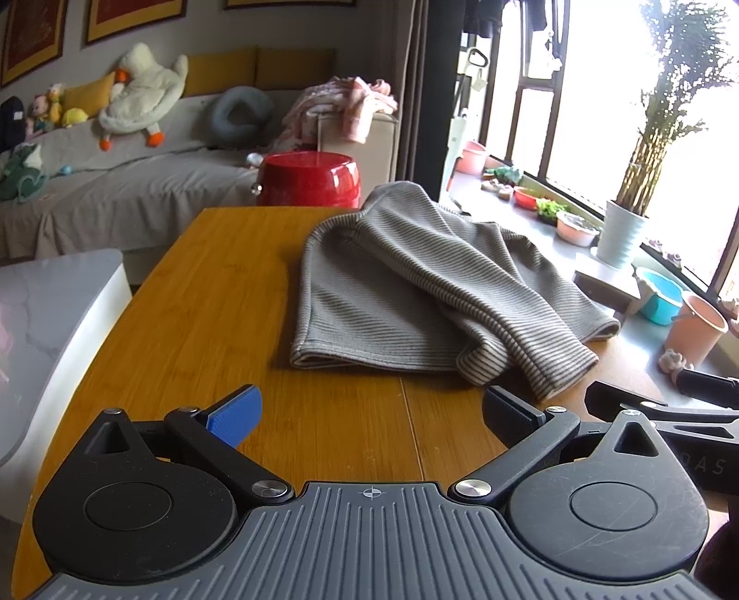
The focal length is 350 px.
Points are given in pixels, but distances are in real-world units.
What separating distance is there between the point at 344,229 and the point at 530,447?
0.352m

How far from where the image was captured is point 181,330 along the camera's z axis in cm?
28.1

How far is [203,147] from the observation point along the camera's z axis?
137.9 cm

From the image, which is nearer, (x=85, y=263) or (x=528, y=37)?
(x=85, y=263)

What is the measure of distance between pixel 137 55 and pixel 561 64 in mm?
3205

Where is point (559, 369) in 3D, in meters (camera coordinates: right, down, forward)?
(0.150, 0.051, 0.241)

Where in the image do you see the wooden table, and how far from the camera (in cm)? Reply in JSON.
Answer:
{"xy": [221, 295], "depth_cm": 33.1}

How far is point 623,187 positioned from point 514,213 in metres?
0.980

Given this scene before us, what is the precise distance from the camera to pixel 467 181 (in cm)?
315.2

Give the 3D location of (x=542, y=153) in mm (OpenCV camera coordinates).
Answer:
(1627, -1432, 2730)

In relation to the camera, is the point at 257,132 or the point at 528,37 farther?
the point at 528,37

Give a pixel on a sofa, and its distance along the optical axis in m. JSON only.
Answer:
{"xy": [115, 184], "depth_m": 0.971}

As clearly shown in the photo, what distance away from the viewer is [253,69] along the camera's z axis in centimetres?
138.3

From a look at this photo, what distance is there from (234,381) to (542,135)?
11.502 ft

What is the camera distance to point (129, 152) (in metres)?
1.307

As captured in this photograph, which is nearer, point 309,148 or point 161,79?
point 309,148

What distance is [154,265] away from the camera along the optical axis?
108.6 centimetres

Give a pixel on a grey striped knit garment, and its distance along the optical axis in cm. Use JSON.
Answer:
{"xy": [415, 286], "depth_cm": 34.8}

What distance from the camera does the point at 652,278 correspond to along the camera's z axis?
4.635 ft

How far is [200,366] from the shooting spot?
249 millimetres

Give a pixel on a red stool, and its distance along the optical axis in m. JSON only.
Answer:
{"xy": [309, 177], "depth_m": 0.718}
